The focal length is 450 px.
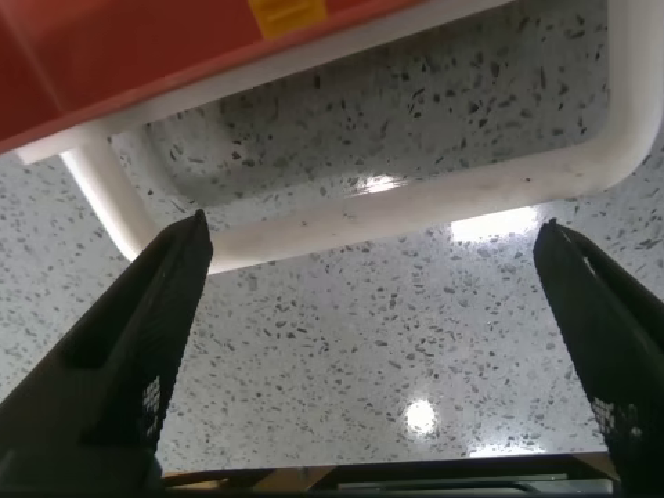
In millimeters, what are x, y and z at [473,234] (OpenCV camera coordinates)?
(51, -5, 160)

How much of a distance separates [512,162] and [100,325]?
0.331 ft

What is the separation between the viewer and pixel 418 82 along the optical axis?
0.139 metres

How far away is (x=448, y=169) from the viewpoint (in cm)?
15.1

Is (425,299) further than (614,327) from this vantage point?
Yes

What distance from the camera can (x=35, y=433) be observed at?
62mm

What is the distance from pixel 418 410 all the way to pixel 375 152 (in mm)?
123

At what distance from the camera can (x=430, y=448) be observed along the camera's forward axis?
0.715ft

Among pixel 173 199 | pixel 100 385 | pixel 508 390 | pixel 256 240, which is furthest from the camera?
pixel 508 390

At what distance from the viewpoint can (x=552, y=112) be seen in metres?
0.137

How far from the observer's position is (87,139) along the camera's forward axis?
0.112 m

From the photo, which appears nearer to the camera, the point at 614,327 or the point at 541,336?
the point at 614,327

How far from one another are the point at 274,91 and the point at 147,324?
9.3 centimetres

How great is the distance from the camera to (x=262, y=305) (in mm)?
190

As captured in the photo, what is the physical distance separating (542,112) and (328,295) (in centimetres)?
10.1

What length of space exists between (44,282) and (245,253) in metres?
0.126

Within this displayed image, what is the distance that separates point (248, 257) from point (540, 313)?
114 mm

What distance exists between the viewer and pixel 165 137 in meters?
0.160

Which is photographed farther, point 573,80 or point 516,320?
point 516,320

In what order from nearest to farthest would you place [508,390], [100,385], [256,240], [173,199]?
[100,385] → [256,240] → [173,199] → [508,390]

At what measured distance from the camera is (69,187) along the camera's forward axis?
17.6 centimetres

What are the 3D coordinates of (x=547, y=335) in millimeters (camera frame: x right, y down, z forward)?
(86, 34, 176)

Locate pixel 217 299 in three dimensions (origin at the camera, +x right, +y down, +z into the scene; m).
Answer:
(-0.049, 0.022, 0.192)
